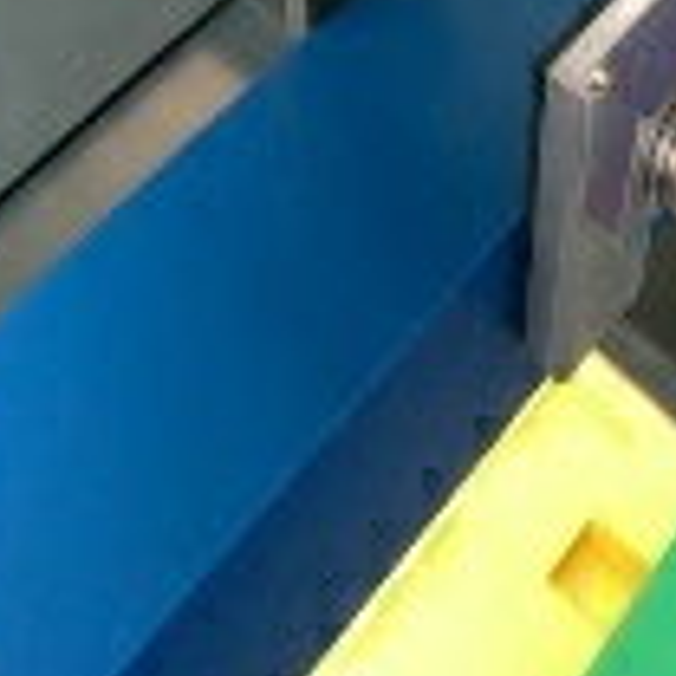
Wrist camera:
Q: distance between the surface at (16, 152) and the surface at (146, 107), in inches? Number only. 2.9
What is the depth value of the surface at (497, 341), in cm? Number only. 13.9
